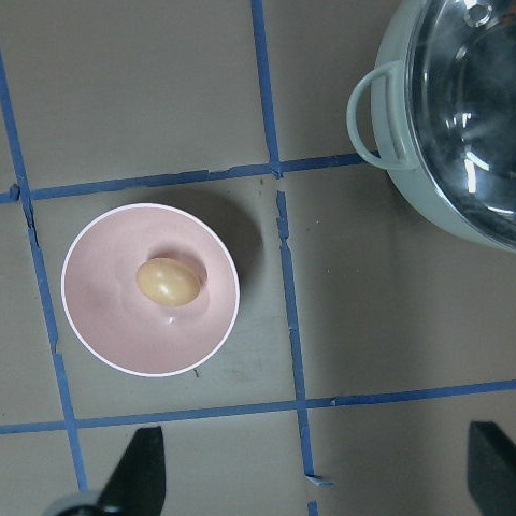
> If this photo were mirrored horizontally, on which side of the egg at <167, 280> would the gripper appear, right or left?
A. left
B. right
A.
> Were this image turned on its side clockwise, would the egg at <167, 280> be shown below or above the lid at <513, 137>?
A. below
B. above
B.
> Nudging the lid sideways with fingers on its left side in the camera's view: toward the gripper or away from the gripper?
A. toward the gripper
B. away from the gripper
B.
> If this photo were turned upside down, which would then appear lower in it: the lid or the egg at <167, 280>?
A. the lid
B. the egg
A.
